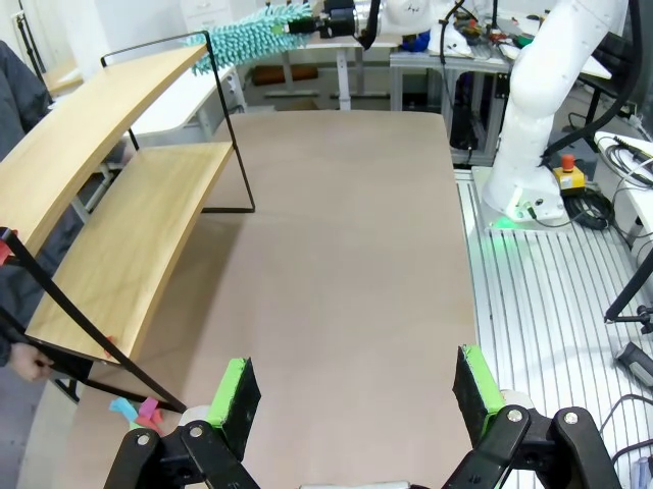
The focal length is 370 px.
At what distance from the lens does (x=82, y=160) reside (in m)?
0.275

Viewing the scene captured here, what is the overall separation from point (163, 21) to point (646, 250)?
243.8cm

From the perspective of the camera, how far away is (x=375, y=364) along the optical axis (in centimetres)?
48.9

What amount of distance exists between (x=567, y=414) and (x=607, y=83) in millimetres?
2890

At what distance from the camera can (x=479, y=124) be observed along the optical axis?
7.055 feet

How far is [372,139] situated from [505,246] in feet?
1.312

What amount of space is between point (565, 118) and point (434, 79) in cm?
132.0

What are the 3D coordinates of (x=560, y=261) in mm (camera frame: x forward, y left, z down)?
(745, -531, 25)

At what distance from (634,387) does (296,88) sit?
3.345m

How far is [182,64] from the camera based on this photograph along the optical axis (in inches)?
16.52

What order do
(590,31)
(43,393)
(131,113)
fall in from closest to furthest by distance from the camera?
(131,113), (590,31), (43,393)

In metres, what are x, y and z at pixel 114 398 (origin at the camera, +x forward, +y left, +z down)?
(0.469, 0.331, 0.227)

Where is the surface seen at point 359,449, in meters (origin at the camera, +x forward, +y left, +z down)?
(0.412, -0.036, 0.246)

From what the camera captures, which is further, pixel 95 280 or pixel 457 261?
pixel 457 261

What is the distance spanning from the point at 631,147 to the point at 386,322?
985mm

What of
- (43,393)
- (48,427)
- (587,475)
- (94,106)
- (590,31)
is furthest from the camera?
(43,393)

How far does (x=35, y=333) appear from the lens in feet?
1.193

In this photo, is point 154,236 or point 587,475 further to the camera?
point 154,236

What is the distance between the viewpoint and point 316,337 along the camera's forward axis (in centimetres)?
52.3

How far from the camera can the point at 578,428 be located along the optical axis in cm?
7.8

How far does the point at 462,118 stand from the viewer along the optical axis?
7.062 ft

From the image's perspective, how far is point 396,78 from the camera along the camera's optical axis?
1.773 m

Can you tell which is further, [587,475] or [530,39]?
[530,39]
